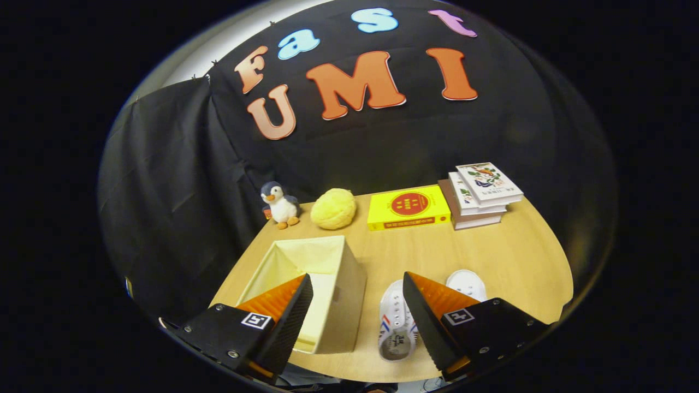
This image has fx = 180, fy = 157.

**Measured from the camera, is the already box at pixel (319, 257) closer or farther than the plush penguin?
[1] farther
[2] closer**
2

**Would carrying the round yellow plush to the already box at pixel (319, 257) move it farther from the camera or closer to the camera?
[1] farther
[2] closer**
2

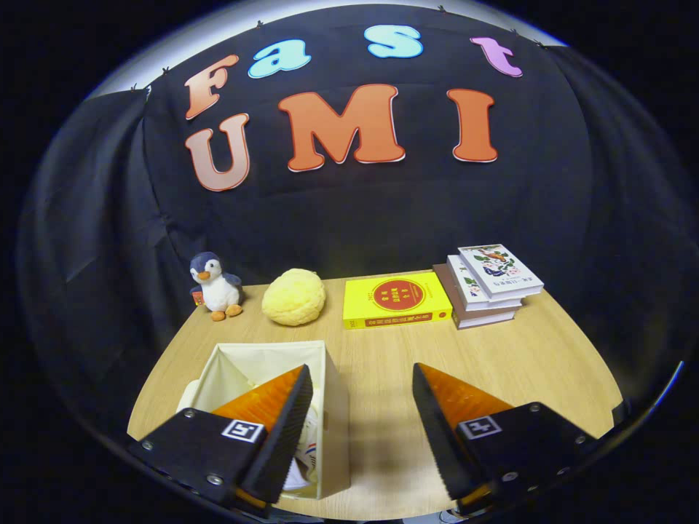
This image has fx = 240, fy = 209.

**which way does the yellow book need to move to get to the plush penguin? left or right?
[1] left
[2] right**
1

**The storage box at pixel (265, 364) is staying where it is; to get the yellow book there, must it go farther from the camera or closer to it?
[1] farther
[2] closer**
2

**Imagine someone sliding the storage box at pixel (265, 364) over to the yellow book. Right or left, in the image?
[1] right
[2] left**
1

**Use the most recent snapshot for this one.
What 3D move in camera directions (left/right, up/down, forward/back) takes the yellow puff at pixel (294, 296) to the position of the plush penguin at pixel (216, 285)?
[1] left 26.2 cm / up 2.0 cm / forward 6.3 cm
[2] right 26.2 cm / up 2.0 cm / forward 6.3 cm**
1

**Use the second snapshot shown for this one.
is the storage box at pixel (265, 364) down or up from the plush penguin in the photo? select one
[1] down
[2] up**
1

